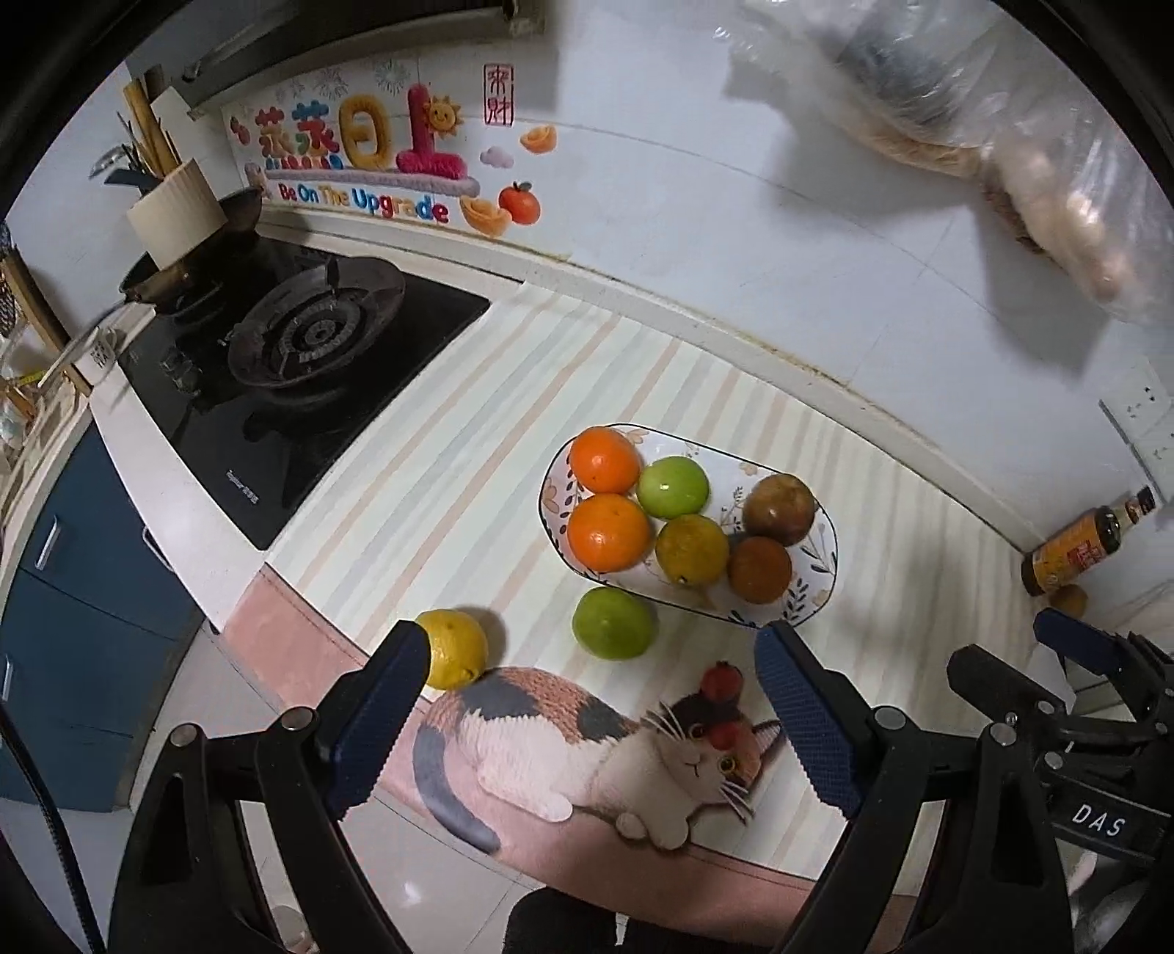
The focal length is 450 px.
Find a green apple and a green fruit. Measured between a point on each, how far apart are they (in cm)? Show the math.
Green apple: at (673, 486), depth ≈ 36.0 cm
Green fruit: at (613, 622), depth ≈ 31.2 cm
Gap across the image ≈ 11.0 cm
Depth gap = 36.0 − 31.2 = 4.8 cm
Total distance = √(gap across the image² + depth gap²) = √(11.0² + 4.8²) = 12.0 cm
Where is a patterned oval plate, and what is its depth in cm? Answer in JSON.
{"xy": [819, 580], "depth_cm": 36.6}
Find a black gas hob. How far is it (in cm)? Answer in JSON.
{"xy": [294, 353], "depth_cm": 44.3}
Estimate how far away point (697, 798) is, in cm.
29.4
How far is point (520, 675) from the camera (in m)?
0.333
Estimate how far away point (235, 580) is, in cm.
33.9
